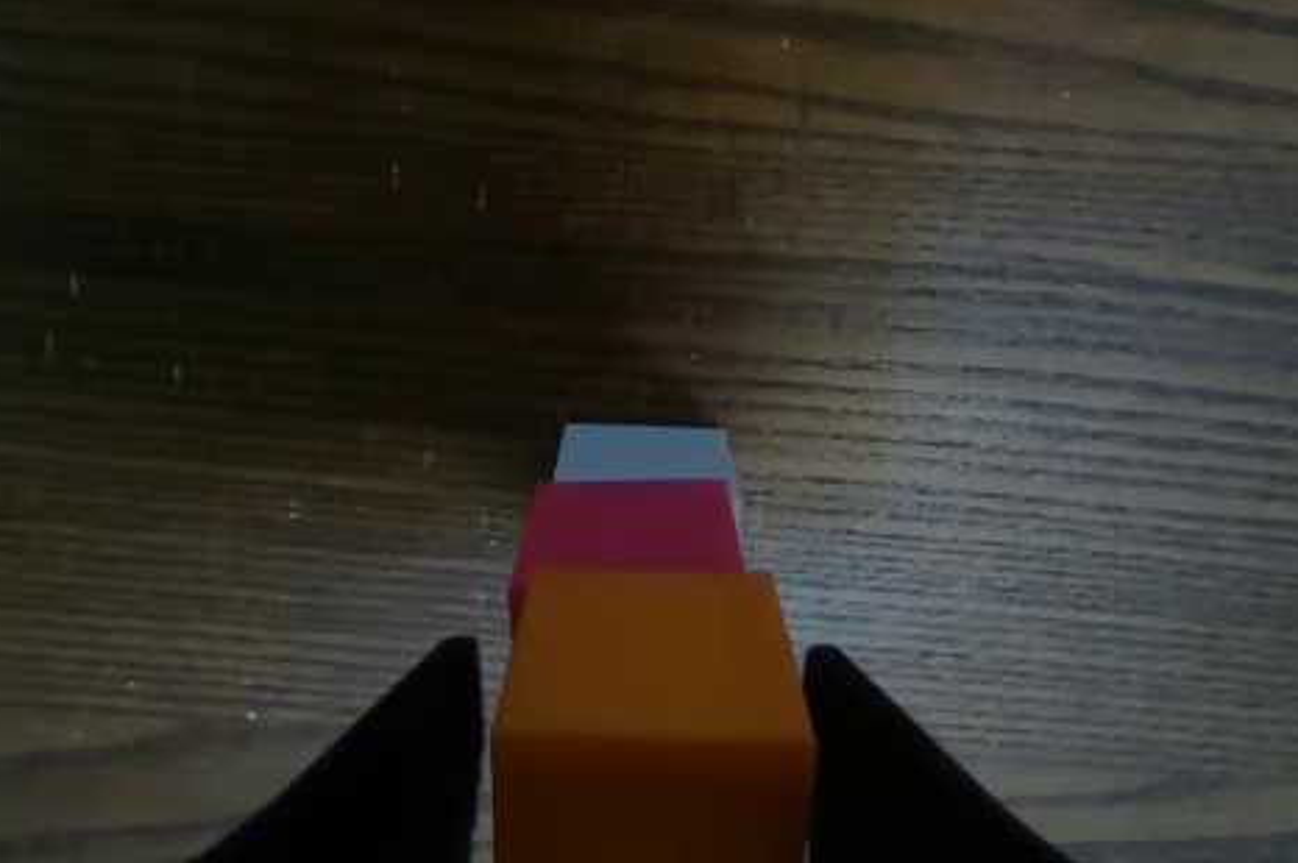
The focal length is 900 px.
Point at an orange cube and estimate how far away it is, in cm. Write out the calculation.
Position in the image: (655, 750)
Edge pixels: (499, 715), (806, 715)
Apparent size = 806 - 499 = 307 px
Real size ≈ 2.4 cm
Depth = focal length * real size / apparent size = 900 * 2.4 / 307 = 7.0 cm
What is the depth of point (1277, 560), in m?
0.152
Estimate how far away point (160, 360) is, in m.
0.144
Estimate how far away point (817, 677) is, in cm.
8.6
